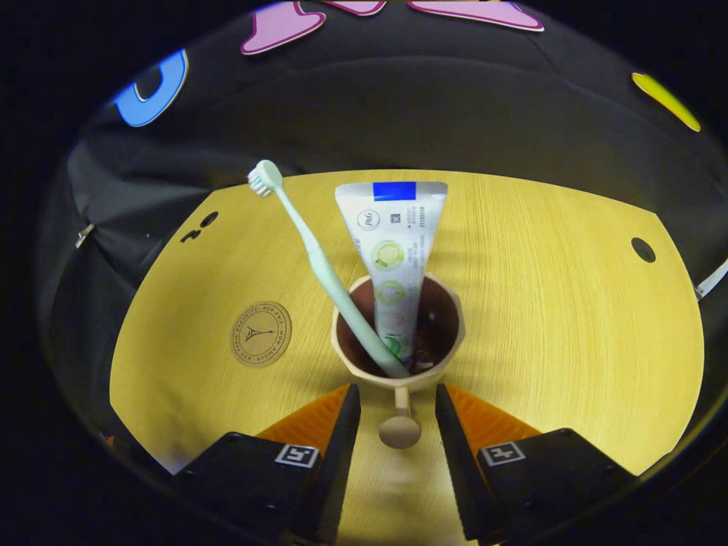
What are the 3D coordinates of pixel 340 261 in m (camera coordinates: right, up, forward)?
(-0.029, 0.017, 0.306)

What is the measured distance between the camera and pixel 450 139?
296 millimetres

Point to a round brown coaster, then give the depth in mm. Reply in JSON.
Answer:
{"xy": [261, 334], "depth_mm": 265}

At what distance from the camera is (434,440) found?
15.3 centimetres

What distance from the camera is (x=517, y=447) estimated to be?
5.3 centimetres

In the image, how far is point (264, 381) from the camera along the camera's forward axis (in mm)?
226

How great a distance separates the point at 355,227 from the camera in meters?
0.116

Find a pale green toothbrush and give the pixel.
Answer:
[314, 258]

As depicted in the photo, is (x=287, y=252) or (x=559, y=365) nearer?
(x=559, y=365)

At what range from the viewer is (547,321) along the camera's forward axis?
0.190m

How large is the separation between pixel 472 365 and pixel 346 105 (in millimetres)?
402

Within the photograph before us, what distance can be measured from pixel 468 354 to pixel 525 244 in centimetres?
17.5

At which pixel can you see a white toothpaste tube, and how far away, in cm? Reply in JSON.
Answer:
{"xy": [393, 243], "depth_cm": 11.5}

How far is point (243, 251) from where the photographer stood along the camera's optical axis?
373mm

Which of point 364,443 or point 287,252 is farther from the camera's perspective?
point 287,252

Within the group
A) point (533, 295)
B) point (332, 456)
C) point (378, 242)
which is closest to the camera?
point (332, 456)

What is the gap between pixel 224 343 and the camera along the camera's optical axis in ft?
0.885

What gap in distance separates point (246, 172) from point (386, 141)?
34.7 centimetres

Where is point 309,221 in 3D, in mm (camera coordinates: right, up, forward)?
(-89, 94, 376)

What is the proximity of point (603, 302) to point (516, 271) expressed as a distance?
0.405 ft

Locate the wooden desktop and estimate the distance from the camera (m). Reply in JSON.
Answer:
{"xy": [553, 319], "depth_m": 0.190}

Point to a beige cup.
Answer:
(363, 364)
